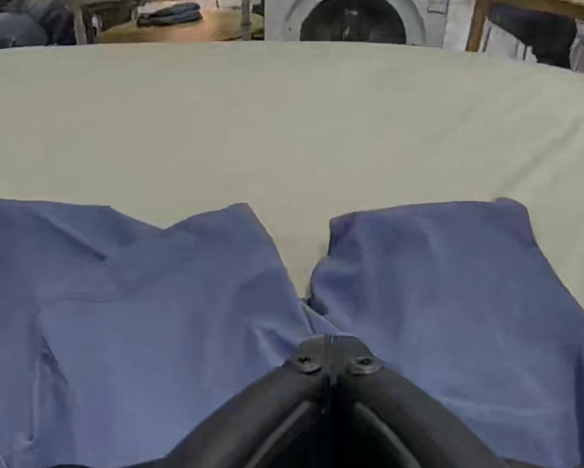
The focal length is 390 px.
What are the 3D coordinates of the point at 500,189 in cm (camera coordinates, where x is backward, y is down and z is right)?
(-33.7, -3.8, 20.2)

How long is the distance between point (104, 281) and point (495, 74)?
28.58 inches

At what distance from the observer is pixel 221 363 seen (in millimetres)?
214

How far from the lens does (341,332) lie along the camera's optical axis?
0.739 feet

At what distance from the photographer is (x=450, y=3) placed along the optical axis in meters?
0.96

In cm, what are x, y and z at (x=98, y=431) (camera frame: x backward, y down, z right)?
(-17.8, 10.9, -10.5)

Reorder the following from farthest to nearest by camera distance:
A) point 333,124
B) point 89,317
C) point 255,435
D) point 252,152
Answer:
point 333,124 → point 252,152 → point 89,317 → point 255,435

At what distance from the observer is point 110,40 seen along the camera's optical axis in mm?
1378

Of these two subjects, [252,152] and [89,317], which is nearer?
[89,317]

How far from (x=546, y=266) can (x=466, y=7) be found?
44.57 inches

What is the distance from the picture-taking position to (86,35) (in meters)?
1.39

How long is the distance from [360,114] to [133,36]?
1384 mm

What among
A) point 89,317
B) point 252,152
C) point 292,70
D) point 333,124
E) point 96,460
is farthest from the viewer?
point 292,70

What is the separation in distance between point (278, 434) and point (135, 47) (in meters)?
0.89

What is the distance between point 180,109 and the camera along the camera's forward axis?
18.54 inches

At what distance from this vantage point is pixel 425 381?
20.2cm

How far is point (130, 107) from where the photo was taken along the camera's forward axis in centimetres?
48.0

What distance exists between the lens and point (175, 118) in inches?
17.82

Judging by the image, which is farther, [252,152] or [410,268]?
[252,152]

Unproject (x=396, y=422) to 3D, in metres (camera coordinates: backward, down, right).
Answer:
(-0.072, 0.040, 0.020)

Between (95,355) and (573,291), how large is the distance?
33.0cm

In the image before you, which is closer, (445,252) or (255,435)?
(255,435)

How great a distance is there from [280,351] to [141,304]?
9.5 centimetres
